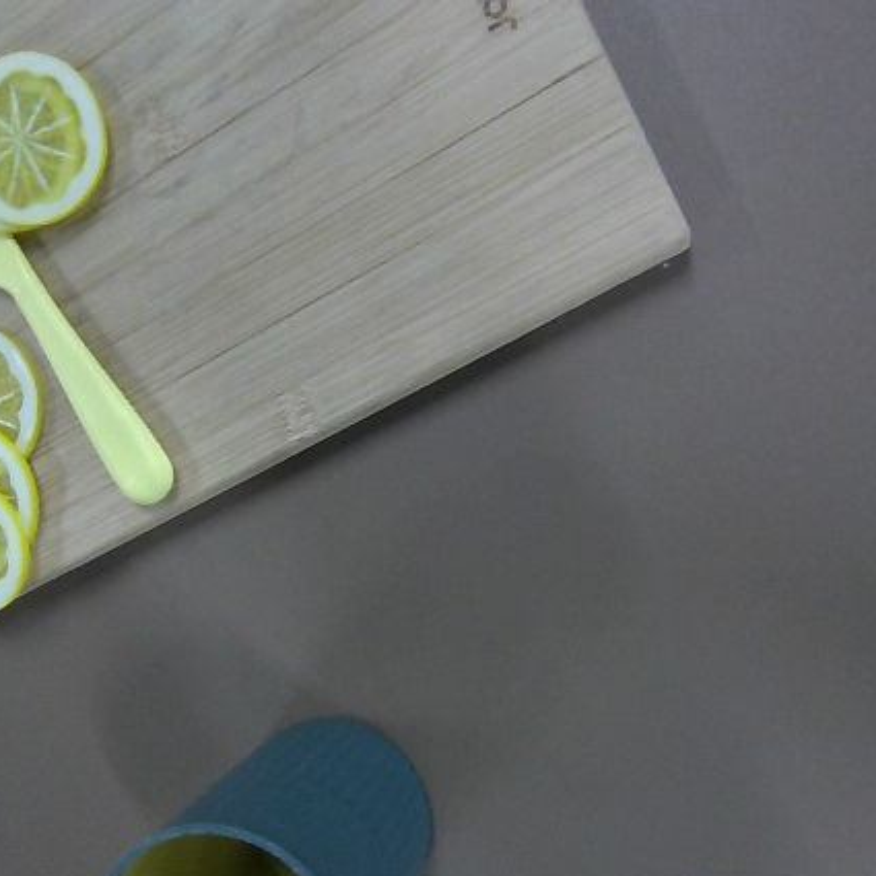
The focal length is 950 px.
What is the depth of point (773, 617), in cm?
32.3
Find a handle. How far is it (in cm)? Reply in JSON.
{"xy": [116, 431], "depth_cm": 34.4}
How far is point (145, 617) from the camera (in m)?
0.380
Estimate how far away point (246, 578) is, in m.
0.367
